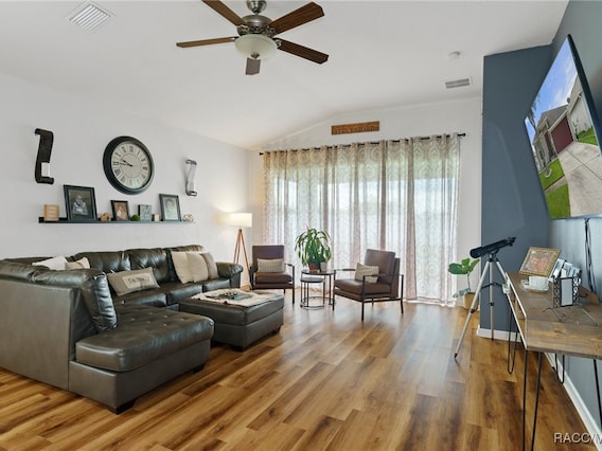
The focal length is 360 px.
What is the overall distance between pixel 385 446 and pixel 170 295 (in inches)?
113

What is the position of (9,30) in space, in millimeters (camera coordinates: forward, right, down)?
(2935, -2450, -1641)

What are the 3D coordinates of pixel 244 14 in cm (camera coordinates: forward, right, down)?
(330, -53, -197)

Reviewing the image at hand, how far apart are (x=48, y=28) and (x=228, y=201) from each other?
389 cm

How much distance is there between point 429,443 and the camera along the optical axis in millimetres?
2069

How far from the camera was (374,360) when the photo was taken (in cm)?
329

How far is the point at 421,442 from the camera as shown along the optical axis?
2.08 metres

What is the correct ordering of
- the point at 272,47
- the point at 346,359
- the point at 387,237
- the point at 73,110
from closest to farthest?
the point at 272,47 → the point at 346,359 → the point at 73,110 → the point at 387,237

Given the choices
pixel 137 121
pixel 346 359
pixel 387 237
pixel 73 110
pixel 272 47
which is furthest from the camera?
pixel 387 237

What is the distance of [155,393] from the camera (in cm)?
259

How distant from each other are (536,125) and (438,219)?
302cm

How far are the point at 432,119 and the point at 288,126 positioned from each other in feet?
7.85

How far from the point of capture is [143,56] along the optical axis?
3.61 metres

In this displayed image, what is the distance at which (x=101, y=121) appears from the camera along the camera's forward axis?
14.4 feet

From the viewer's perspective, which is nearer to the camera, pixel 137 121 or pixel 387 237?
pixel 137 121

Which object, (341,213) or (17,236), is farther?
(341,213)

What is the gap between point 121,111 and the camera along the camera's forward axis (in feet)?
15.2

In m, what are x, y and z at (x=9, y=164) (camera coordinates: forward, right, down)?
(3.48, -2.90, -0.61)

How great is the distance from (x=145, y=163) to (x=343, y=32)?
317cm

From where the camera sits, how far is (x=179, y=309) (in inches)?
155

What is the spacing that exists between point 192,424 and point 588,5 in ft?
12.2

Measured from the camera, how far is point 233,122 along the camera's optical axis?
5712 mm

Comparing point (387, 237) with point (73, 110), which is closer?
point (73, 110)
